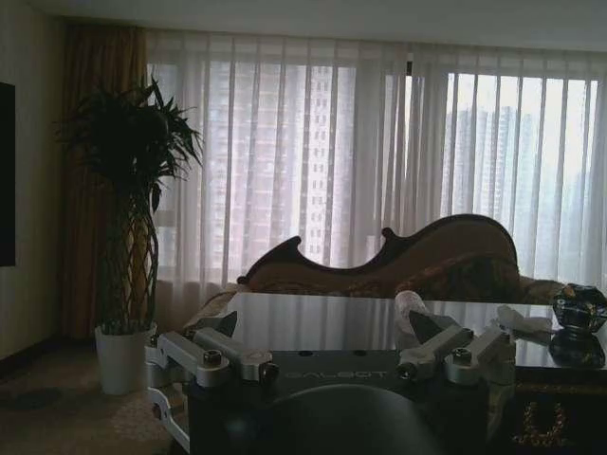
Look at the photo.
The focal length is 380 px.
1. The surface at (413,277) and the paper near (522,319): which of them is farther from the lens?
the surface at (413,277)
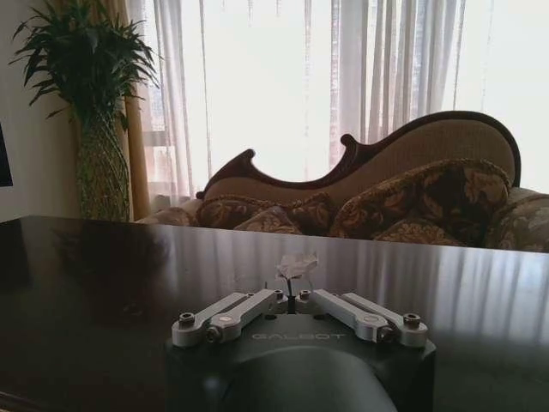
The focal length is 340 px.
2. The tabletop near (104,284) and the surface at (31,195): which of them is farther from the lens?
the surface at (31,195)
